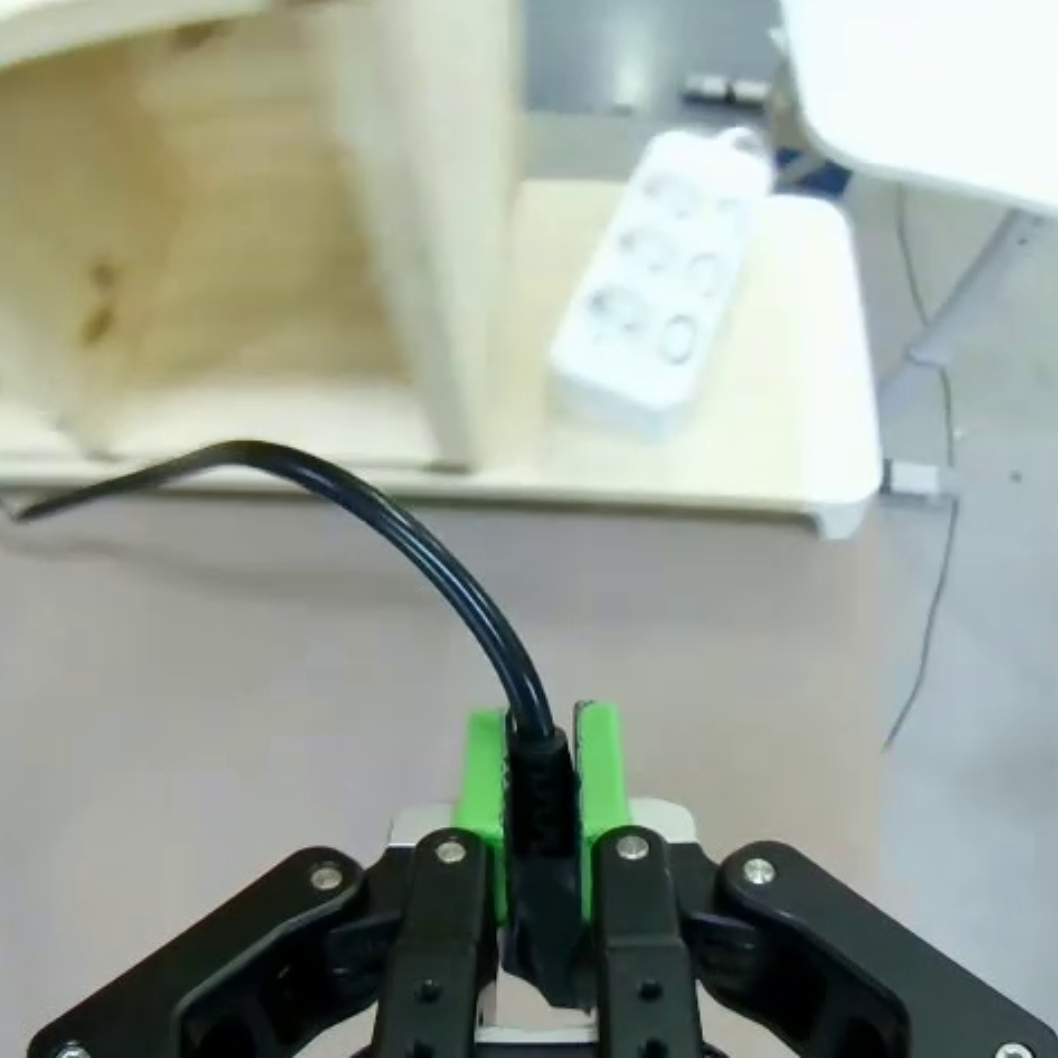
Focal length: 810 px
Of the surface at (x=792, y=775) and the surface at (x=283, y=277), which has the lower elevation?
the surface at (x=792, y=775)
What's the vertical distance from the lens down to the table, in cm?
42.3cm
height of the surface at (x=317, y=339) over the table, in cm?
7.0cm
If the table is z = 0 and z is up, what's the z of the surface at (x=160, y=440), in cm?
6.9cm
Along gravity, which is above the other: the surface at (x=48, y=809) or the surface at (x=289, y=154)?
the surface at (x=289, y=154)
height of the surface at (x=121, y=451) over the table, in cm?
6.7cm
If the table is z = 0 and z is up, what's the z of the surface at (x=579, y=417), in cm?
5.3cm
